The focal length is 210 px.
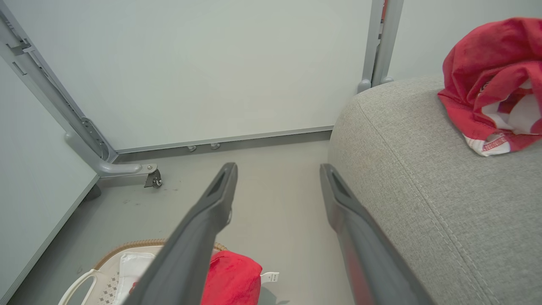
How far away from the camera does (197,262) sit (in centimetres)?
6.6

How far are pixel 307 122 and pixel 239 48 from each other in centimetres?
32.7

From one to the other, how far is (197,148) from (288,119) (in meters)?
0.42

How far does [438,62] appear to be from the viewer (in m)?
0.60

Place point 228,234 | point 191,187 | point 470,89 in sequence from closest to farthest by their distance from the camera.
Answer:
point 470,89, point 228,234, point 191,187

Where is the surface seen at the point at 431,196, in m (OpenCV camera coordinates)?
(0.165, 0.046, 0.210)

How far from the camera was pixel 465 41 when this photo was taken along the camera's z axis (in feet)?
0.71

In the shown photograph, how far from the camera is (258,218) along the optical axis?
0.59 metres

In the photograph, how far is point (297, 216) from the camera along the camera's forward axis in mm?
580

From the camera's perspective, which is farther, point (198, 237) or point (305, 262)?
point (305, 262)

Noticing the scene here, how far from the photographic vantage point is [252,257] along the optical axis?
0.51 meters

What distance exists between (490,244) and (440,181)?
7.0 cm

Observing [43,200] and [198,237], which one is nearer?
[198,237]

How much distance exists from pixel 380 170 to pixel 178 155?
798 millimetres

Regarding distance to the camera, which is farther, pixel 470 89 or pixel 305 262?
pixel 305 262

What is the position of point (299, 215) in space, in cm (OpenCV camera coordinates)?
(8.1, 18.0, 58.1)

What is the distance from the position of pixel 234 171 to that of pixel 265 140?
76.6cm

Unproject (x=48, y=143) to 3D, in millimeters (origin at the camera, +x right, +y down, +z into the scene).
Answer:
(-627, -22, 556)

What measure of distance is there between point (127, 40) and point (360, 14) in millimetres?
632

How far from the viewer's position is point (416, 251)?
0.660 ft

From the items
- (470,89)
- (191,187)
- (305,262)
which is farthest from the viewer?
(191,187)

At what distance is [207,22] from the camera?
0.54m

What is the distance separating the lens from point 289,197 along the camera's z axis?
0.63 meters
